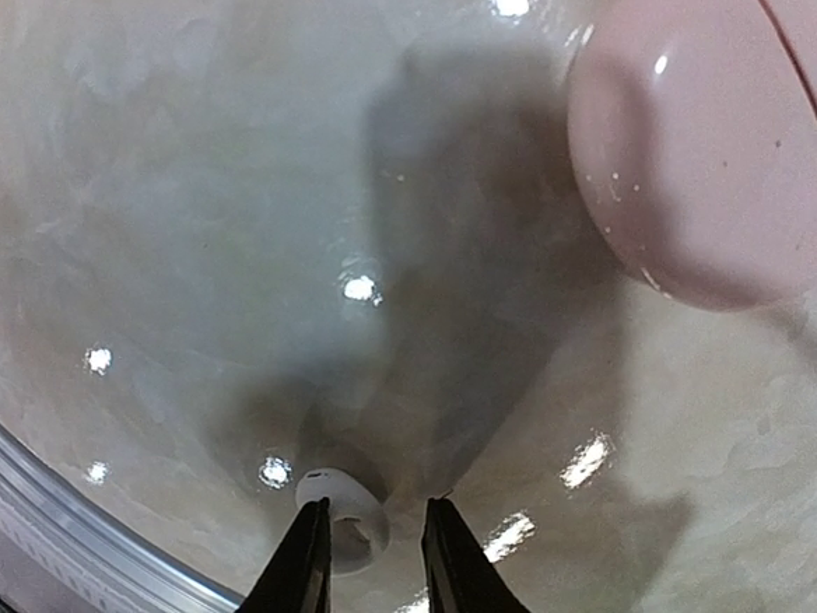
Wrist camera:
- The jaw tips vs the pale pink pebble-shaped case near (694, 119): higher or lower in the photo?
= lower
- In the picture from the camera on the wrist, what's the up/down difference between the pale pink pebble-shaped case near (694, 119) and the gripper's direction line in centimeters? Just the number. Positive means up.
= +8.5
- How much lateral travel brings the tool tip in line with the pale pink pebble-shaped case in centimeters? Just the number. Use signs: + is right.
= +3.5
